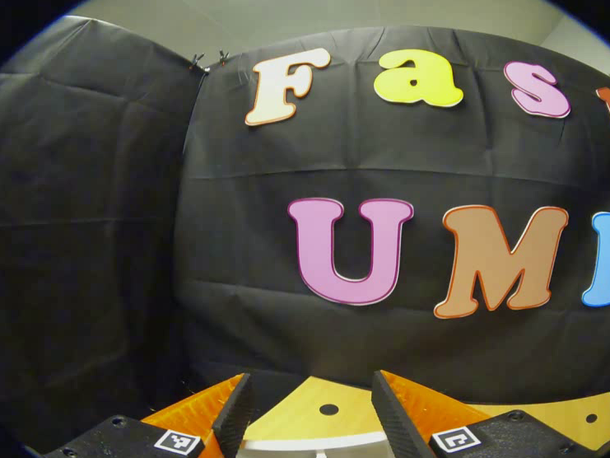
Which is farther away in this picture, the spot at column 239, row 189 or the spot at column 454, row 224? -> the spot at column 239, row 189
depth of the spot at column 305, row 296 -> 66.8 cm
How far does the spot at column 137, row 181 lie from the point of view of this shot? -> 58.9 cm
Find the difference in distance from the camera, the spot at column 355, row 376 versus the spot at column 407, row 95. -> 8.5 cm
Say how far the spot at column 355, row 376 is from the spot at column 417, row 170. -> 65.6 cm
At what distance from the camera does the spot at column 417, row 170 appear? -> 53.9 cm
